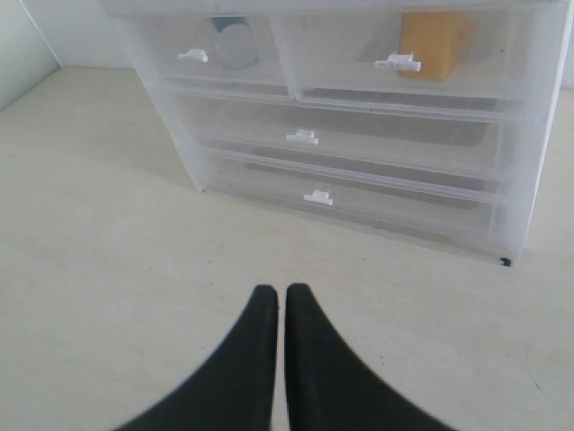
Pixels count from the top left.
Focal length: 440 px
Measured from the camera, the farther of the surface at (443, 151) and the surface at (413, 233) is the surface at (413, 233).
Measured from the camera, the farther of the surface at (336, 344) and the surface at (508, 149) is the surface at (508, 149).
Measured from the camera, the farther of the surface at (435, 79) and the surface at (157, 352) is the surface at (157, 352).
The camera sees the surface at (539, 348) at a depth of 313 millimetres.
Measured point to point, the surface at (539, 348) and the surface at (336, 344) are 293 millimetres apart.
